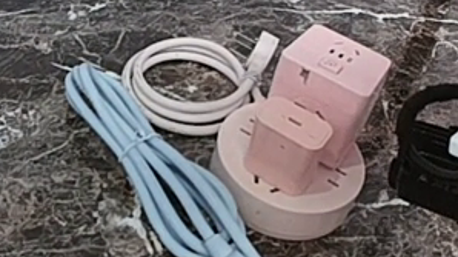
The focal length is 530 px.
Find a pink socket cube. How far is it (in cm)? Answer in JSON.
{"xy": [331, 74], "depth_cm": 29.6}
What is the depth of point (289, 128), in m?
0.286
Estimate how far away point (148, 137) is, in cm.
32.8
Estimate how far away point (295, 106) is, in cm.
29.7
